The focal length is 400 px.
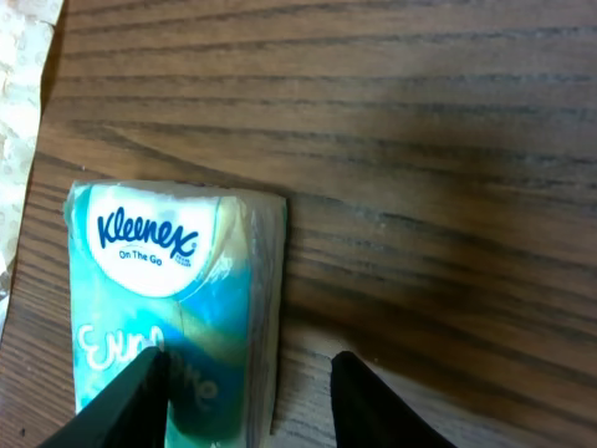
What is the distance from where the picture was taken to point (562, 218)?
8.9 cm

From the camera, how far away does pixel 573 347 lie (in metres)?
0.092

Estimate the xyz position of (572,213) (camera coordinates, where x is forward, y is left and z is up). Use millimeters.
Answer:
(88, -56, 2)

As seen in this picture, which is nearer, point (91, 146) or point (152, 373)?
point (152, 373)

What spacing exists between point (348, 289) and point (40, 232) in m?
0.111

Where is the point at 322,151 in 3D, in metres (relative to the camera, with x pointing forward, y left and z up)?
(0.102, -0.006, 0.018)

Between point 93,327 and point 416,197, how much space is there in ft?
0.280

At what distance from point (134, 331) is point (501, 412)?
3.44 inches

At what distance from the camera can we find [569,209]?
8.9 cm

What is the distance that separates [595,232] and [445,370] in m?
0.044

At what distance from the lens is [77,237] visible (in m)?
0.097

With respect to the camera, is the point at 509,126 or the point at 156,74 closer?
the point at 509,126

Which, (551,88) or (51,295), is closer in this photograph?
(551,88)

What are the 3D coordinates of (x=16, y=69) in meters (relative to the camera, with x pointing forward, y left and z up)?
(0.119, 0.090, 0.049)

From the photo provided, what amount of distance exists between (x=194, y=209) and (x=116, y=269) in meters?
0.026

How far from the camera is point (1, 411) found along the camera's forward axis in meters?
0.157

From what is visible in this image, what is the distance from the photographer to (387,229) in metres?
0.100

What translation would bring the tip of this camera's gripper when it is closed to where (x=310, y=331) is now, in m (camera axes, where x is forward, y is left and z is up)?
(0.015, -0.012, 0.005)

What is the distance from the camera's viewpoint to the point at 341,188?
4.02 inches

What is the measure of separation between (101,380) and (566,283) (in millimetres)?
111

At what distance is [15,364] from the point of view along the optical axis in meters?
0.150

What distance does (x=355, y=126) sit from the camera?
99mm

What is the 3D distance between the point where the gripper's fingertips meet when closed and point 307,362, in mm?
20

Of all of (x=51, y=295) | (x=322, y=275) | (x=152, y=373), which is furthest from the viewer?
(x=51, y=295)

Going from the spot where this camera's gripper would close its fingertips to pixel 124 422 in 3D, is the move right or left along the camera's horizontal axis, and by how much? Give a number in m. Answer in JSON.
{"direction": "left", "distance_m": 0.020}

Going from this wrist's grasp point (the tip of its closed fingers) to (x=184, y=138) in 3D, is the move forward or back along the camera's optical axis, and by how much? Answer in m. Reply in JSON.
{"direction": "forward", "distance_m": 0.020}

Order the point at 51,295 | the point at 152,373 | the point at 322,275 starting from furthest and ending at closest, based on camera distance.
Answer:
1. the point at 51,295
2. the point at 322,275
3. the point at 152,373
